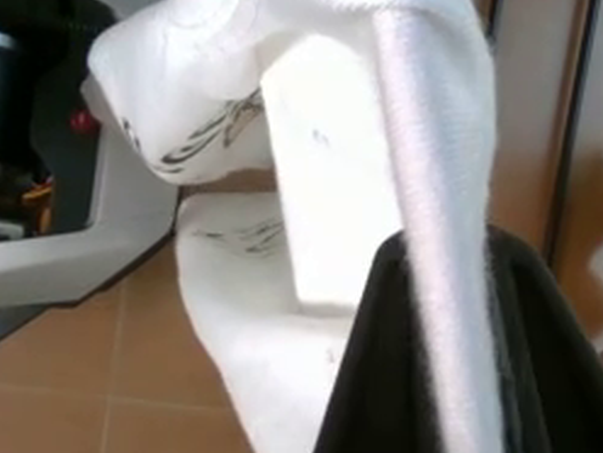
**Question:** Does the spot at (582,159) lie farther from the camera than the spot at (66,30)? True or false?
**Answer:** True

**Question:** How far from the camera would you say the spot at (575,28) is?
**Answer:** 1.22 m

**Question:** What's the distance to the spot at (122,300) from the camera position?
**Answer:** 1.29 m

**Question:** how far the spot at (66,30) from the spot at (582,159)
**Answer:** 0.79 m

